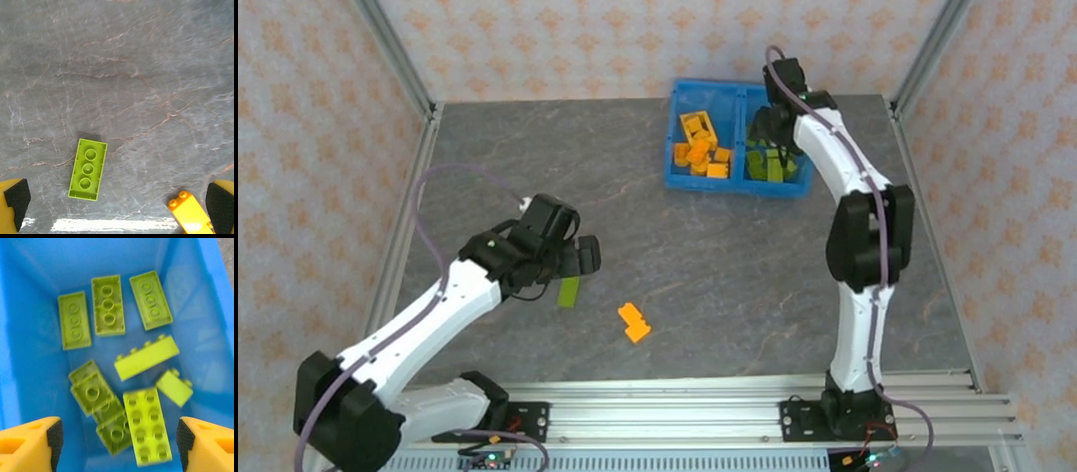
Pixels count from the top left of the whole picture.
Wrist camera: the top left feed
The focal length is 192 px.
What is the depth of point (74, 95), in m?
0.23
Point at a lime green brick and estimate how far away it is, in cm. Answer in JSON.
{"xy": [87, 169], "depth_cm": 21.4}
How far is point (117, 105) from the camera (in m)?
0.23
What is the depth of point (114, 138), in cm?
23.0
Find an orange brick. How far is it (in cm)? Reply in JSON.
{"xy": [190, 217], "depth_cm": 22.0}
